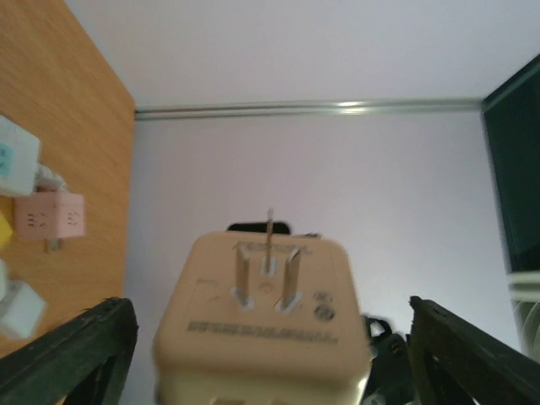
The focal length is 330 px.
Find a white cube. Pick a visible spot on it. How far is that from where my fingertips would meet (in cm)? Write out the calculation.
Where the fingertips would meet: at (269, 317), depth: about 9.5 cm
White cube: at (19, 145), depth: about 38.8 cm
Forward = object depth - fingertip depth = 38.8 - 9.5 = 29.3 cm
Right of the fingertips: about -29.5 cm
Down from the fingertips: about -9.9 cm
Distance = sqrt(forward^2 + right^2 + down^2) = sqrt(29.3^2 + (-29.5)^2 + (-9.9)^2) = 42.7 cm
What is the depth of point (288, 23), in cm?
61.5
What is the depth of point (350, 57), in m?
0.720
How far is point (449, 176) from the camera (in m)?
0.854
